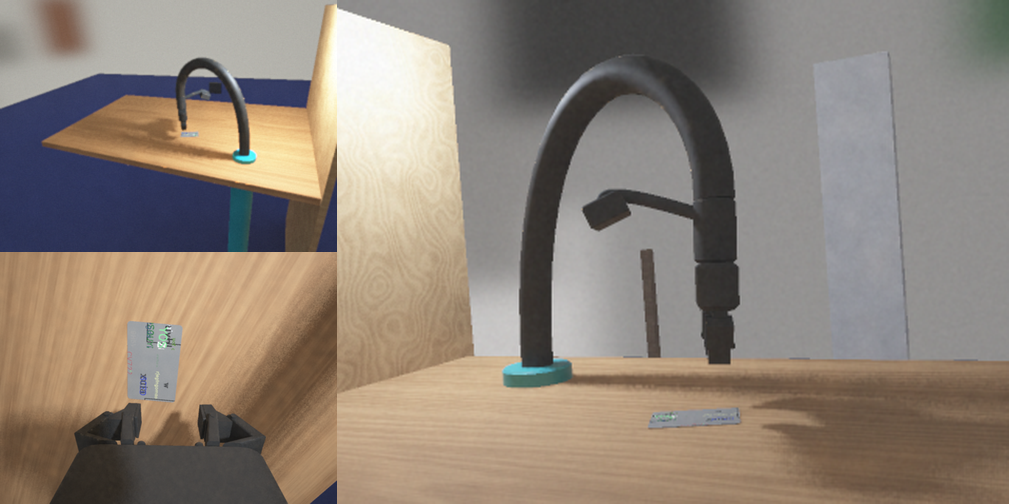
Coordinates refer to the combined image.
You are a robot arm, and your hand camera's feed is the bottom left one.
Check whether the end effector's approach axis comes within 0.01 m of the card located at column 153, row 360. no
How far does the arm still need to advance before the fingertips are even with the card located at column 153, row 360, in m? Approximately 0.053 m.
